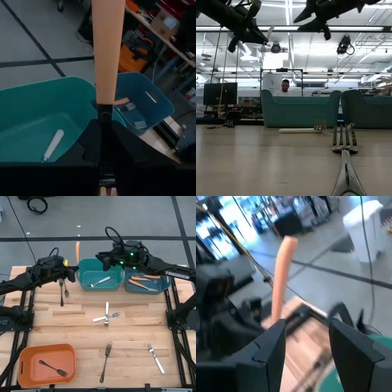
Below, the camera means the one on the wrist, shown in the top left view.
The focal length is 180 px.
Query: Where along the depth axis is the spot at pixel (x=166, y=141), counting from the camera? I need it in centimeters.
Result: 64.6 centimeters
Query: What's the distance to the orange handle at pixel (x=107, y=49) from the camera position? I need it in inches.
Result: 3.1 inches
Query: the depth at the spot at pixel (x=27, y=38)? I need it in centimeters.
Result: 215.0 centimeters
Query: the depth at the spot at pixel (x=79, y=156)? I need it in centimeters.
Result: 6.2 centimeters
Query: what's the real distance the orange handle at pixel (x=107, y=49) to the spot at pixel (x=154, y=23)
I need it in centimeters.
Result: 272.3 centimeters
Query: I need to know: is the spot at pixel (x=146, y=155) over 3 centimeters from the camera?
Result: Yes
